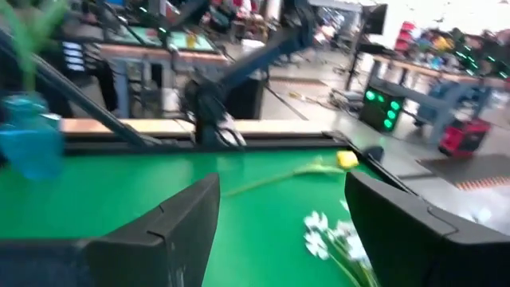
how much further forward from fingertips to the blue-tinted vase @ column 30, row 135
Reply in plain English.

Looking down the gripper's axis, the fingertips are behind the blue-tinted vase @ column 30, row 135 by 26.7 centimetres.

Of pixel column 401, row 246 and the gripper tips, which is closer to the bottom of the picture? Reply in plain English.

Pixel column 401, row 246 is closer to the bottom edge than the gripper tips.

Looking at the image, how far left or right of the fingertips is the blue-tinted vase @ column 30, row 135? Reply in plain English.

The TCP must translate sideways to align with the blue-tinted vase @ column 30, row 135, by 34.8 centimetres to the left.

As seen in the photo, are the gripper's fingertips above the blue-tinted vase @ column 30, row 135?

No.

